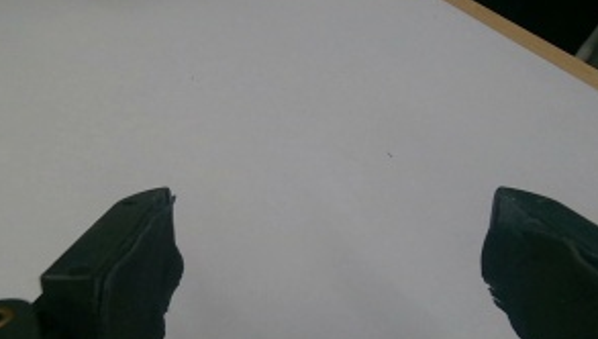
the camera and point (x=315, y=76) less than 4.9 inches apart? No
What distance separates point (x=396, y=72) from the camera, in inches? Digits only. 12.3
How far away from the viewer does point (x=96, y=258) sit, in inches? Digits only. 2.6
